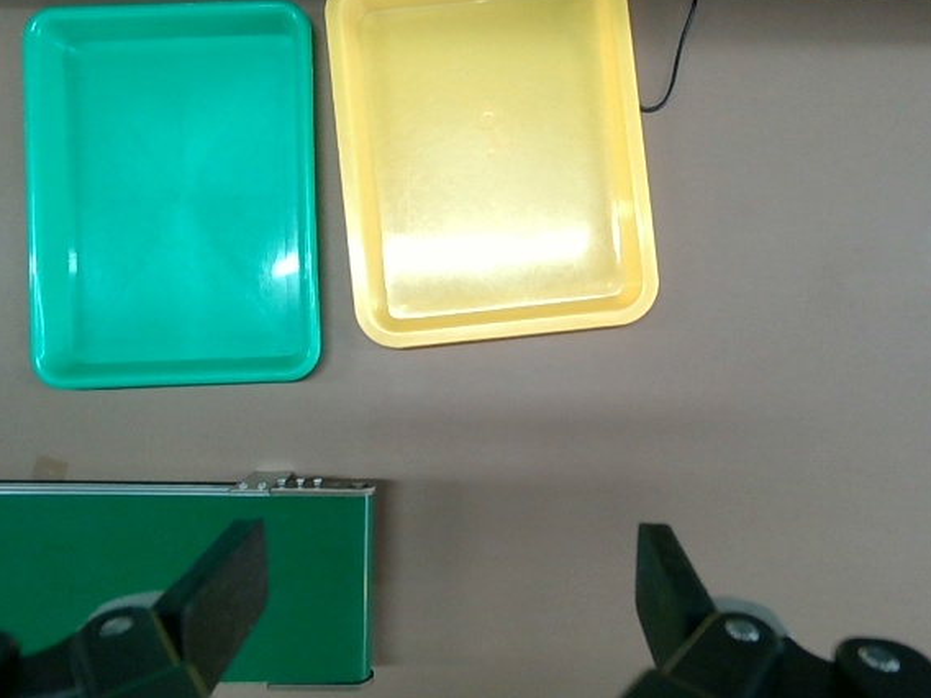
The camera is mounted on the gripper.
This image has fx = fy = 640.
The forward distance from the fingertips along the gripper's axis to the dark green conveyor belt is 32.1cm.
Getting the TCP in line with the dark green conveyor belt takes 25.0cm left and 18.5cm down.
